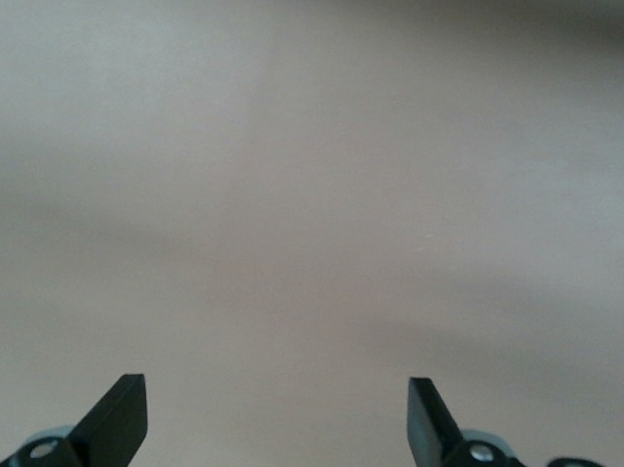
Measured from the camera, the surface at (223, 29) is 0.505 metres away.
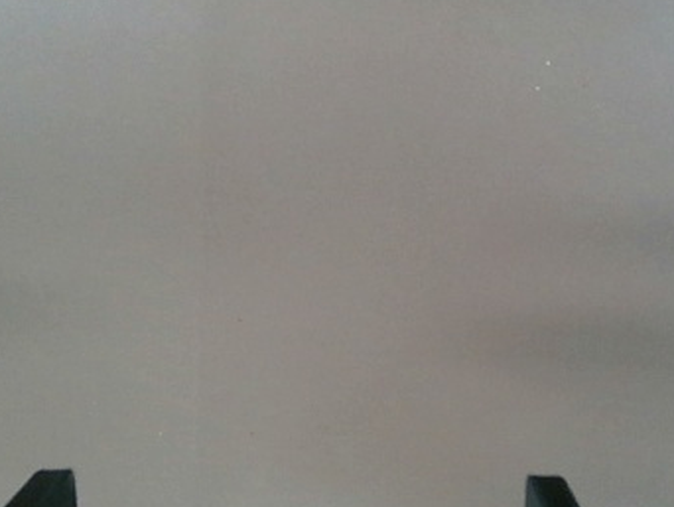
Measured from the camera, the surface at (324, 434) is 0.621 metres away.
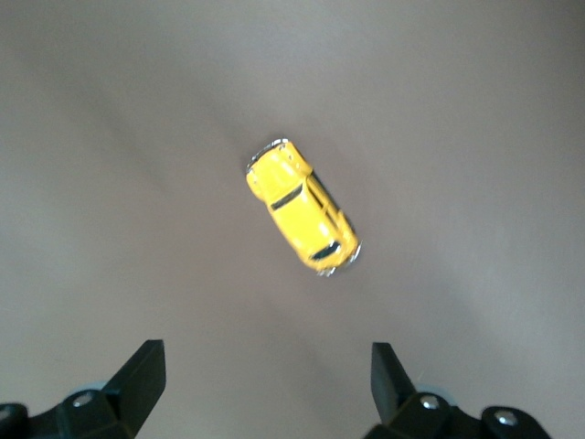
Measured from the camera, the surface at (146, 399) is 0.132 metres away.
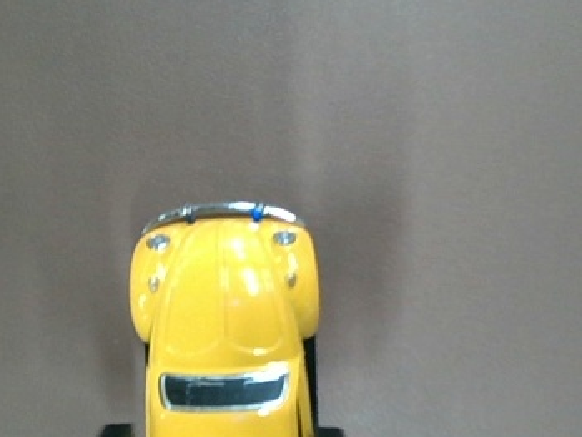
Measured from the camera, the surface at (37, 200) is 0.167 metres away.
